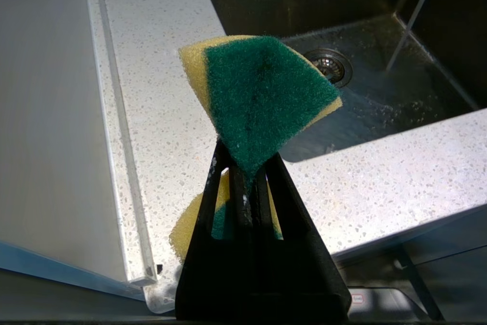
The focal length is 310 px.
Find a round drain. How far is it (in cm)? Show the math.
Location: (328, 60)
Edges: (317, 49), (349, 80)
Size in pixels = √((349 − 317)² + (80 − 49)²) = 45 px
True size ≈ 10.5 cm
Distance from the camera = focal length × true size / size in pixels = 310 × 10.5 / 45 = 72.3 cm
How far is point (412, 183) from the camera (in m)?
0.319
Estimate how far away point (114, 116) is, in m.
0.367
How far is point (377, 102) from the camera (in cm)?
64.7
